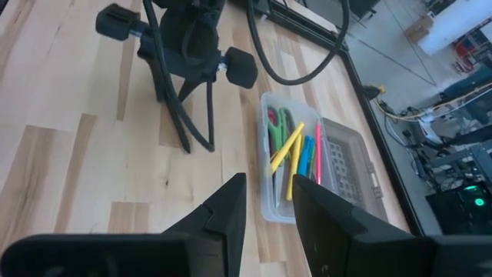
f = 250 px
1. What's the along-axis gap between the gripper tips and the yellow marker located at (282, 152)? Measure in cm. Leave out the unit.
26.0
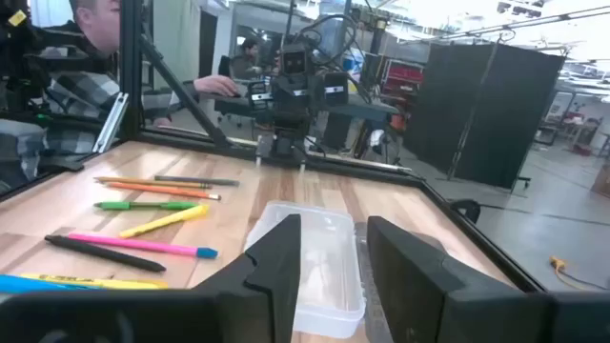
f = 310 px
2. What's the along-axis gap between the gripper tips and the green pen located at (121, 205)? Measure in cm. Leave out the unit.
29.8
